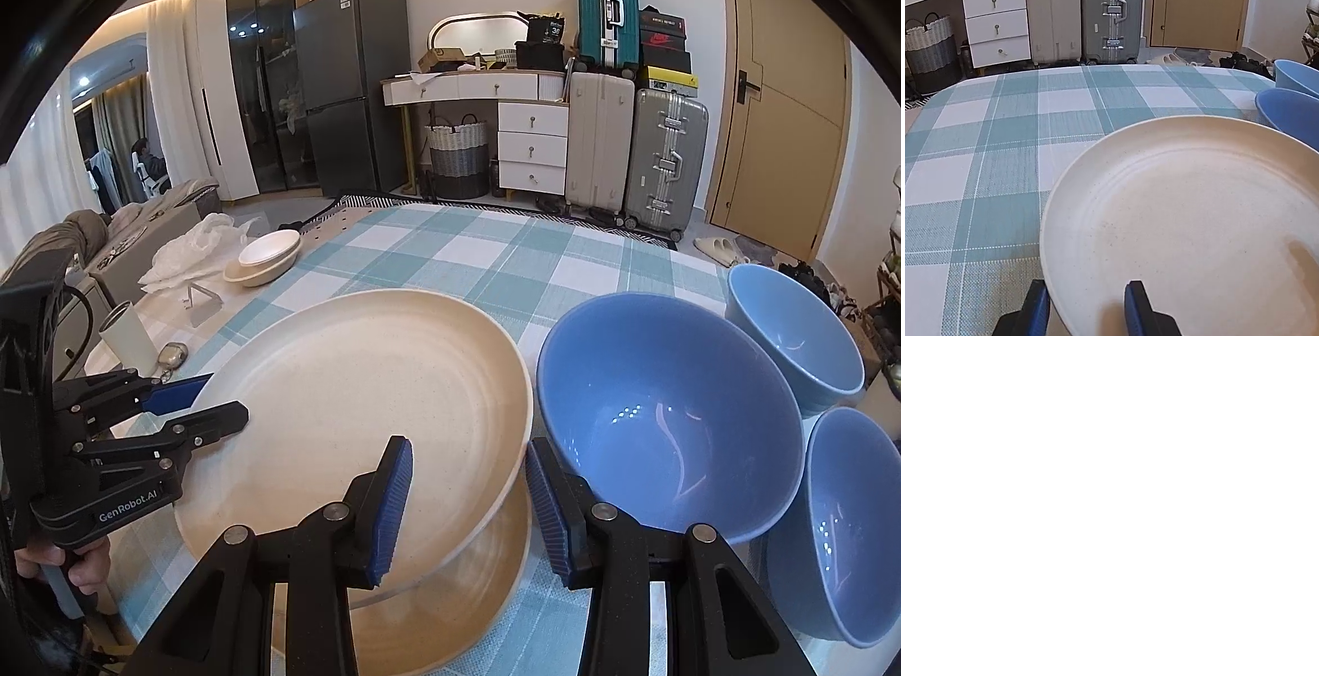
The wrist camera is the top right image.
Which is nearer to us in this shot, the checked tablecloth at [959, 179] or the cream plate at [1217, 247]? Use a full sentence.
Comparing the checked tablecloth at [959, 179] with the cream plate at [1217, 247], the nearer to the camera is the cream plate.
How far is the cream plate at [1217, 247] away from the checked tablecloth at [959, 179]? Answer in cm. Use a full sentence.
From the cream plate at [1217, 247] to the checked tablecloth at [959, 179] it is 30.4 cm.
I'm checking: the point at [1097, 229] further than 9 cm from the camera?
Yep.
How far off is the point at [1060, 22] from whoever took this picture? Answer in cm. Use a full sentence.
The estimated depth of the point at [1060, 22] from the camera is 195.2 cm.
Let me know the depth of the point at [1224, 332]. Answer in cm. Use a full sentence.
The point at [1224, 332] appears at a camera distance of 15.5 cm.
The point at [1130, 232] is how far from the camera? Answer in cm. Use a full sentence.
Looking through the camera, the point at [1130, 232] is about 19.5 cm away.
